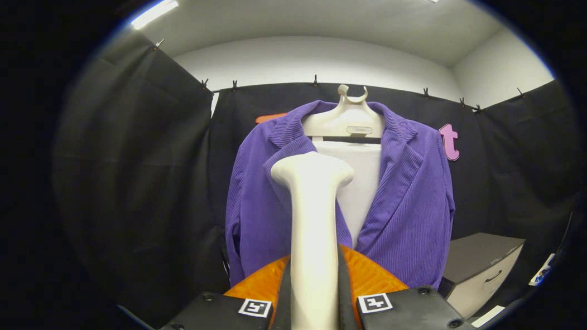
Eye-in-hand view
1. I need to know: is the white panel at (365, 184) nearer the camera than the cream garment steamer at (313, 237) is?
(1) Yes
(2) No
(2) No
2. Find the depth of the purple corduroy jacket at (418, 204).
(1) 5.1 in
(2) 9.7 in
(2) 9.7 in
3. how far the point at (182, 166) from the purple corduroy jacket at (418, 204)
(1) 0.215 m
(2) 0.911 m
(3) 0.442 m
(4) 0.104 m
(2) 0.911 m
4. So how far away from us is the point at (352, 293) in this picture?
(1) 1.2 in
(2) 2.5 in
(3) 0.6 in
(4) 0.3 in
(2) 2.5 in
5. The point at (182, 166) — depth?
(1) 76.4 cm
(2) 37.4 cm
(1) 76.4 cm
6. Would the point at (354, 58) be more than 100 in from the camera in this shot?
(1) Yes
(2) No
(2) No
